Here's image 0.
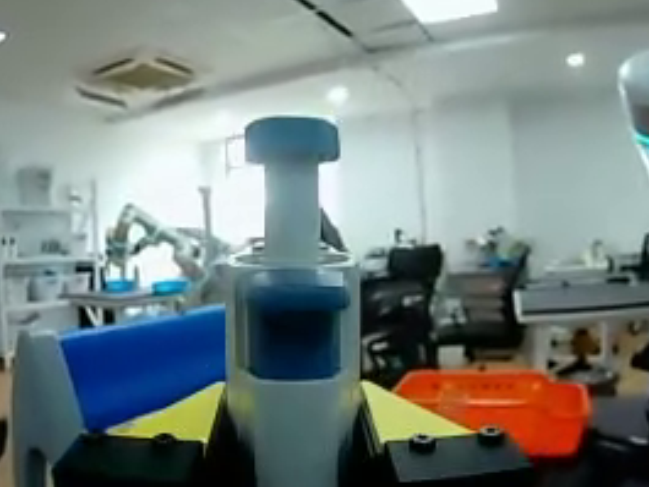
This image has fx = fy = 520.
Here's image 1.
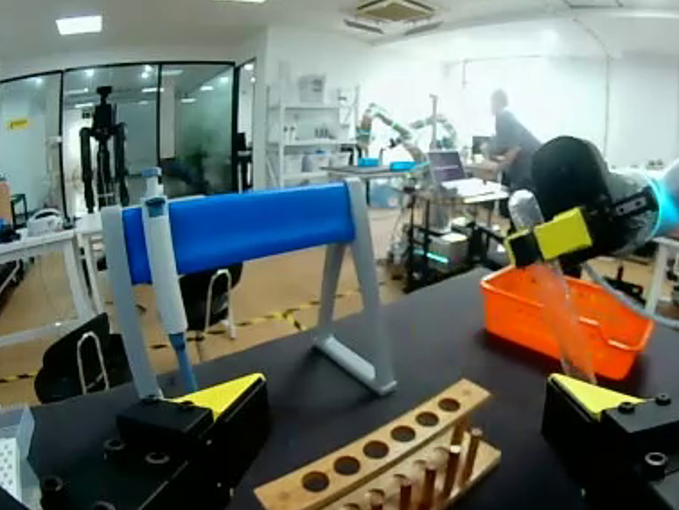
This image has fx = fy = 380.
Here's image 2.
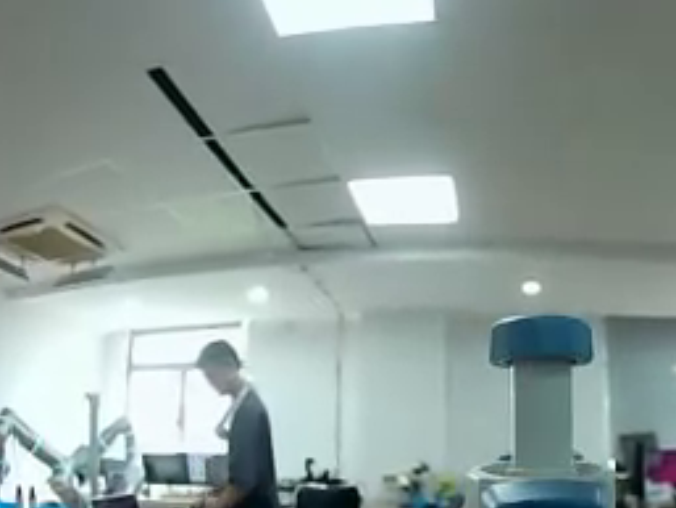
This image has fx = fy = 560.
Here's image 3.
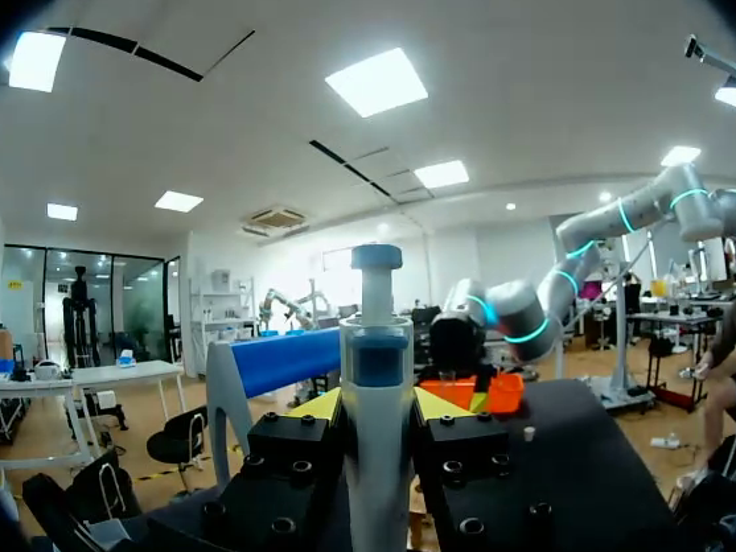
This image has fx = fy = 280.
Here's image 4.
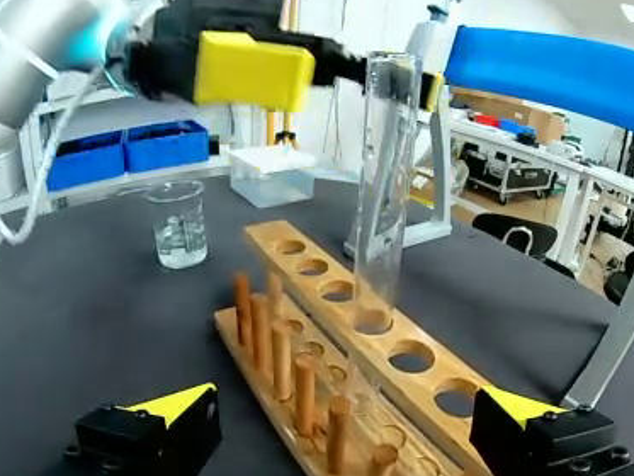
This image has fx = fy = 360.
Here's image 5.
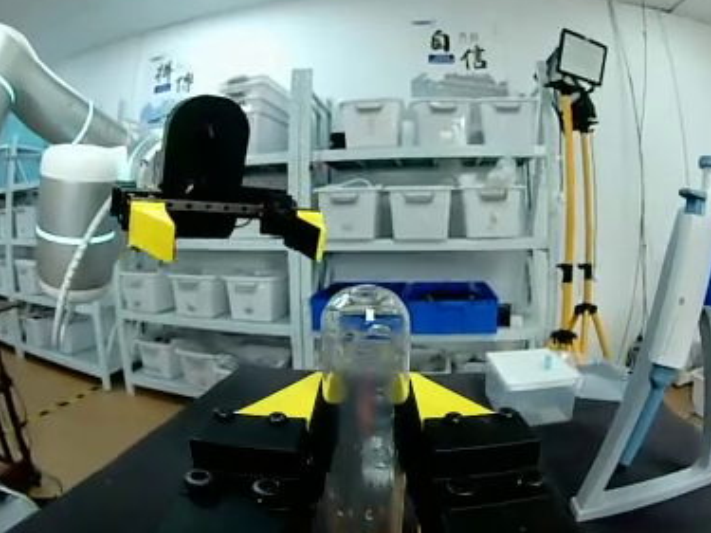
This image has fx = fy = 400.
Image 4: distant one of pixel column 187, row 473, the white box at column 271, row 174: The white box at column 271, row 174
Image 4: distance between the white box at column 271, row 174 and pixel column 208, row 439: 0.5 m
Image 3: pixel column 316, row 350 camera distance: 0.4 m
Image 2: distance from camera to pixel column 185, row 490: 5.3 m
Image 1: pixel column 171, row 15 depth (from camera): 3.5 m
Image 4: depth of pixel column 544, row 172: 3.1 m
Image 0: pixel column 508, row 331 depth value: 2.7 m
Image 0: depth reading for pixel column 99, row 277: 4.9 m
